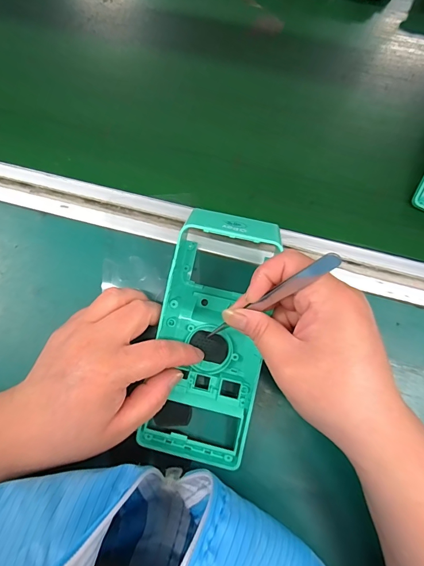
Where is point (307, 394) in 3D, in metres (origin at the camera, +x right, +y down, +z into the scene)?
(0.053, 0.060, 0.210)

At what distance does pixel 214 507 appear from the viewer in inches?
7.46

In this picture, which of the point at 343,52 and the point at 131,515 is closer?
the point at 131,515

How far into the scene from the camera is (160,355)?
24.7cm

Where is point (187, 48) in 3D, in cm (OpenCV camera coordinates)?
(-2.8, -26.6, 35.9)

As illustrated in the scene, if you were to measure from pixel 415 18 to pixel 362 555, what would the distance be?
0.525m

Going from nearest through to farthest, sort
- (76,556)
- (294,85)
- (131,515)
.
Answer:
(76,556)
(131,515)
(294,85)

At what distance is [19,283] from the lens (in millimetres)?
311

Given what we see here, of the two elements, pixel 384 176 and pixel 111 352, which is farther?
pixel 384 176

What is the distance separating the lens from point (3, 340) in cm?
30.0

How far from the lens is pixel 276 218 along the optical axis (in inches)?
12.99

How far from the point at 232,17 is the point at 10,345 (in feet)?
1.371

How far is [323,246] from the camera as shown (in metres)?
0.321

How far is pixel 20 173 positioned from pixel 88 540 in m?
0.301

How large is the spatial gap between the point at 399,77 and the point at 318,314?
12.70 inches

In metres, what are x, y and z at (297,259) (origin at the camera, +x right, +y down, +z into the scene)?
(0.053, -0.016, 0.219)

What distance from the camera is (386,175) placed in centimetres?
34.0

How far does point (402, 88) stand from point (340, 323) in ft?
1.024

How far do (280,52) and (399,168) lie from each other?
0.182 meters

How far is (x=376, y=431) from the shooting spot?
20.1cm

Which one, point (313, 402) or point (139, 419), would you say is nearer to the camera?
point (313, 402)

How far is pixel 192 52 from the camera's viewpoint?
359 millimetres

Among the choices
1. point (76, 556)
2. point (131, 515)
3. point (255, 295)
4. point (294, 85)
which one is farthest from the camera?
point (294, 85)
